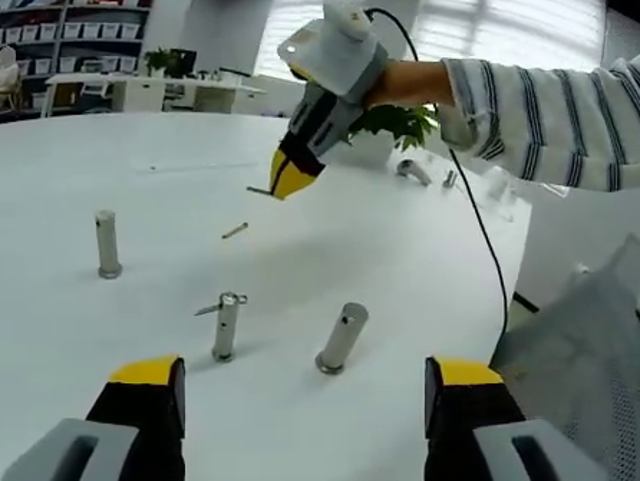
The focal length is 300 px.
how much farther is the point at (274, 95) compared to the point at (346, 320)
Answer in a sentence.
The camera's distance to the point at (274, 95) is greater than its distance to the point at (346, 320) by 3.38 meters.

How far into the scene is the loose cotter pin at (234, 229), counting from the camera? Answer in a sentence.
The camera sees the loose cotter pin at (234, 229) at a depth of 0.39 meters.

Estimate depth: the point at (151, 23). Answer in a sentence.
The point at (151, 23) appears at a camera distance of 3.40 meters.

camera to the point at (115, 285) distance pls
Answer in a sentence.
The camera depth at the point at (115, 285) is 0.24 meters.

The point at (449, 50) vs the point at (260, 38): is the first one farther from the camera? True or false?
False

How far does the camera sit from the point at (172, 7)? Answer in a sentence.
The point at (172, 7) sits 3.50 meters from the camera.

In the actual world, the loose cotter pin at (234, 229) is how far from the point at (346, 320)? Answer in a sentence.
The real-world distance between the loose cotter pin at (234, 229) and the point at (346, 320) is approximately 0.23 meters.

